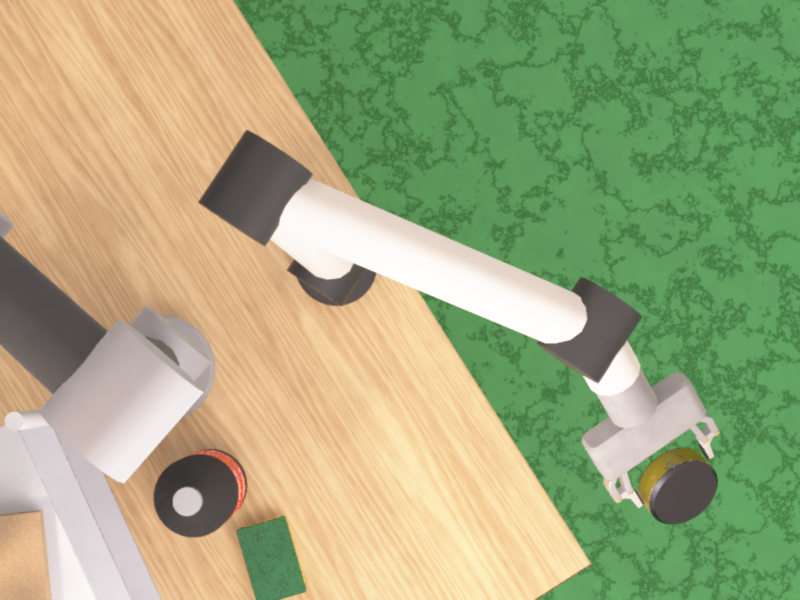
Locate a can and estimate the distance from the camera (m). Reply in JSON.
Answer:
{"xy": [678, 486], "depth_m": 2.215}

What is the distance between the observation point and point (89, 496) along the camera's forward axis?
242.6 cm

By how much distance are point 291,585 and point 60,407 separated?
28.68 inches

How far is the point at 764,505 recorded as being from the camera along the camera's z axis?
3.376 meters

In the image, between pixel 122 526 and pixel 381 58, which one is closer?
pixel 122 526

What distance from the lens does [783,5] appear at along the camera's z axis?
11.179 ft

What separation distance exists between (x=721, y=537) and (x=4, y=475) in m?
1.661

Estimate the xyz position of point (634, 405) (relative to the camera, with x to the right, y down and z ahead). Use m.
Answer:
(0.246, 0.110, 2.117)

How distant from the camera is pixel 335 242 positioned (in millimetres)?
1924

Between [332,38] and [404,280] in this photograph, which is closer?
[404,280]

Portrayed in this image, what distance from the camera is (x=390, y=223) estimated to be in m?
1.944

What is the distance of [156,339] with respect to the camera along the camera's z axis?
7.325 feet

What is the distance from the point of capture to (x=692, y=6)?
134.07 inches

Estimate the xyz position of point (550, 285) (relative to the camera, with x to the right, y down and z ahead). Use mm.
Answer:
(152, -15, 2036)

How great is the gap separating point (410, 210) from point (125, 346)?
1679mm

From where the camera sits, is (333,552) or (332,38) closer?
(333,552)

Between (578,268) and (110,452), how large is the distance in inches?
68.89

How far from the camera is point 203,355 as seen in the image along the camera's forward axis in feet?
7.462
